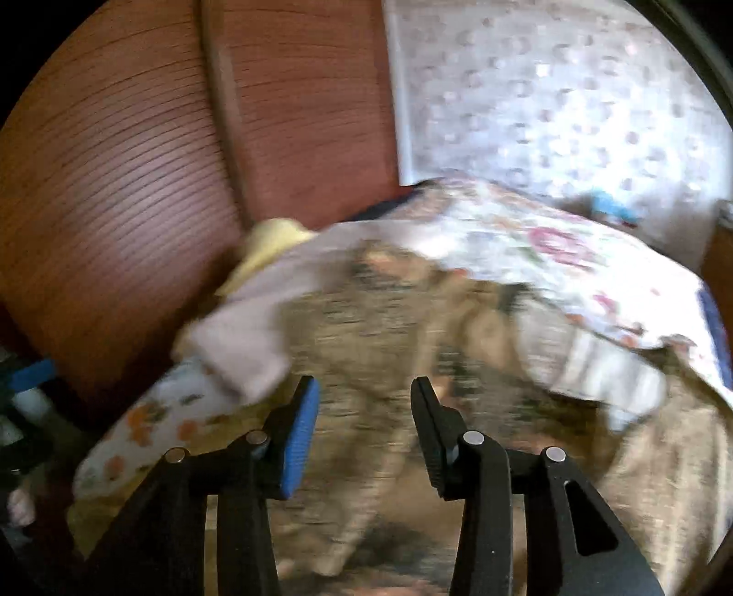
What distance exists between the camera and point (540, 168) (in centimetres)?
129.3

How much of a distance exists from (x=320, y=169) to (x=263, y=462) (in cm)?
86.8

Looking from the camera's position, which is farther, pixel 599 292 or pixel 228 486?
pixel 599 292

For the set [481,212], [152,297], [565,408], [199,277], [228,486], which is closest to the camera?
[228,486]

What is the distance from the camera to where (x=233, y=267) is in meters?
0.697

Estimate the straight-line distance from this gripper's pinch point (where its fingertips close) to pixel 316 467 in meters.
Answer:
0.052

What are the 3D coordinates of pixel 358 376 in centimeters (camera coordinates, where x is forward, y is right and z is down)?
(17.5, -0.4, 3.9)

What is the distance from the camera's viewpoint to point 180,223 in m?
0.536

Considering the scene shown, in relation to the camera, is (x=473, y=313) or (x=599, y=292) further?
(x=599, y=292)

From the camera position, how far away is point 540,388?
149mm

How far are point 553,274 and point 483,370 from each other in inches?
24.00

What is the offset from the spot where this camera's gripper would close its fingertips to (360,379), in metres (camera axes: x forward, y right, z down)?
(0.043, -0.004, 0.004)

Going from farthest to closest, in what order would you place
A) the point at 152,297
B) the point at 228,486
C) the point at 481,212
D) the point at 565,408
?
the point at 481,212, the point at 152,297, the point at 565,408, the point at 228,486

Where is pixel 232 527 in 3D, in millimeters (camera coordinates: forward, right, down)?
(43, -29, 46)

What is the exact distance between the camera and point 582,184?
116.6 centimetres

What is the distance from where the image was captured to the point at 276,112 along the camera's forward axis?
0.579 meters

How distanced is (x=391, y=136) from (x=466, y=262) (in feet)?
2.193

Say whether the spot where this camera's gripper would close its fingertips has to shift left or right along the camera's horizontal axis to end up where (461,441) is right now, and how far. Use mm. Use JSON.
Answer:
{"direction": "right", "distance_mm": 27}

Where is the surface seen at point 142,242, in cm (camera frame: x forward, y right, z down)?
(47.2, -49.0, -15.7)

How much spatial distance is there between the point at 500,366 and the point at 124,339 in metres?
0.727

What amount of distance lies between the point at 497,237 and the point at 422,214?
9.85 inches

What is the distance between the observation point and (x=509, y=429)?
0.440 feet

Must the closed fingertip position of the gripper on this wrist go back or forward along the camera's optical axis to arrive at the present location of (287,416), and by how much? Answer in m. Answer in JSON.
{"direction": "back", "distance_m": 0.041}

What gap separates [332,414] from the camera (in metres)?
0.156

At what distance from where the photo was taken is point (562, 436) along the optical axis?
0.121 m

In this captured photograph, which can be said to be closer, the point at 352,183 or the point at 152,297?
the point at 152,297

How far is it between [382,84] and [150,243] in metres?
0.940
